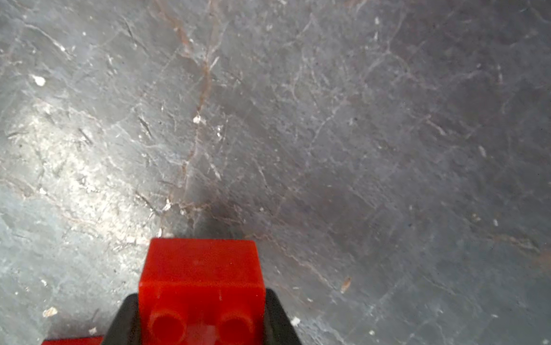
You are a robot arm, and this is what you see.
| the point at (239, 199) z-depth | 124 millimeters |
| the point at (54, 23) camera depth | 90 millimeters |
| est. distance the point at (84, 248) to the point at (271, 81) | 93 millimeters |
| the point at (84, 248) camera range | 115 millimeters |
| depth at the point at (118, 146) | 107 millimeters |
| greater camera distance (the point at (470, 235), the point at (3, 81)) | The point at (470, 235) |
| range to the point at (271, 81) | 113 millimeters |
